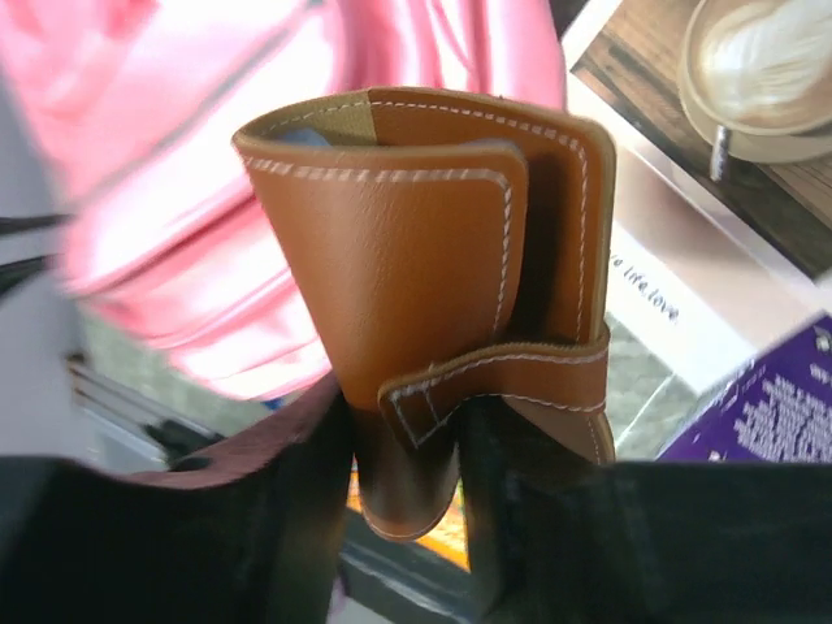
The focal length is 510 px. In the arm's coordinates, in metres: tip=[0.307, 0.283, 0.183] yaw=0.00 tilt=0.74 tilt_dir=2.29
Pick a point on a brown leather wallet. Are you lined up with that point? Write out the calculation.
Brown leather wallet: at (428, 260)
Where the gripper would land, going straight down: (551, 273)
Error right in the picture ≈ 0.033 m (as if seen from straight overhead; perspective puts the point's pixel left of the landing spot)
Error up in the picture ≈ 0.047 m
Picture right, in the arm's axes = (cos(yaw), sin(yaw)) = (cos(0.00), sin(0.00)) = (1.000, 0.000)
Picture up, in the arm's axes = (-sin(yaw), cos(yaw)) = (0.000, 1.000)
Move = error right × picture right + error up × picture up = 0.033 × (1.000, 0.000) + 0.047 × (0.000, 1.000) = (0.033, 0.047) m
Goal = tip + move = (0.307, 0.283) + (0.033, 0.047) = (0.340, 0.330) m
Distance to move = √(0.033² + 0.047²) = 0.057 m
Lined up (within 0.02 m)? 0.057 ≥ 0.02, so no
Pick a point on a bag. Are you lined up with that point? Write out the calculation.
Bag: at (195, 195)
Where the gripper would land, going straight down: (551, 273)
Error right in the picture ≈ -0.148 m
Error up in the picture ≈ 0.037 m
Picture right, in the arm's axes = (cos(yaw), sin(yaw)) = (cos(0.00), sin(0.00)) = (1.000, 0.000)
Picture up, in the arm's axes = (-sin(yaw), cos(yaw)) = (0.000, 1.000)
Move = error right × picture right + error up × picture up = -0.148 × (1.000, 0.000) + 0.037 × (0.000, 1.000) = (-0.148, 0.037) m
Goal = tip + move = (0.307, 0.283) + (-0.148, 0.037) = (0.159, 0.320) m
Distance to move = √((-0.148)² + 0.037²) = 0.153 m
Lined up (within 0.02 m)? 0.153 ≥ 0.02, so no
